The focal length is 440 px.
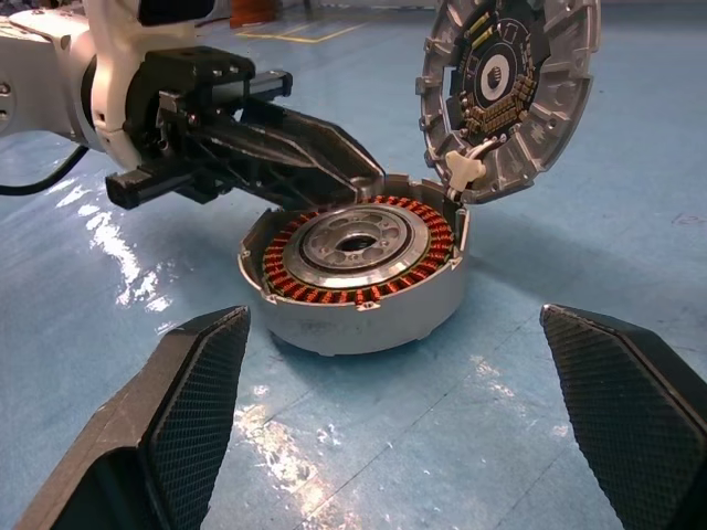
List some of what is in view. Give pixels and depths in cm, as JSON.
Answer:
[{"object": "housing", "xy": [354, 265], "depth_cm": 17.0}]

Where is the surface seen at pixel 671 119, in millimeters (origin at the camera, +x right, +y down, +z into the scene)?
(220, -100, 290)

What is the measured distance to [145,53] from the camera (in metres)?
0.178

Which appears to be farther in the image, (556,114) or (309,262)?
(309,262)

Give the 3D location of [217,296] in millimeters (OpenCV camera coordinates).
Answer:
(-65, 15, 215)

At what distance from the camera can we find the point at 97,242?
0.281m

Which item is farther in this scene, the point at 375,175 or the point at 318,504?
the point at 375,175

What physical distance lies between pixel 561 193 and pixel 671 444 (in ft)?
0.658

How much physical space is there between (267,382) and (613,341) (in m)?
0.125

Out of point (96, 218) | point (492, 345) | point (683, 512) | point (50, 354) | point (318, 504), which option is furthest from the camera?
point (96, 218)

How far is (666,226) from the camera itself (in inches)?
7.96

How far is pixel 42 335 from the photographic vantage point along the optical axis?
21.5 centimetres

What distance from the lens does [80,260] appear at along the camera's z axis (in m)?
0.268

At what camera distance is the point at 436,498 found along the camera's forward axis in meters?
0.125

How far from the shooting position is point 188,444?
0.227 feet

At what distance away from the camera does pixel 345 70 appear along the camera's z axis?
0.527 metres

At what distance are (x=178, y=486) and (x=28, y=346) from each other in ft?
0.645

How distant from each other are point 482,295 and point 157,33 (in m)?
0.176
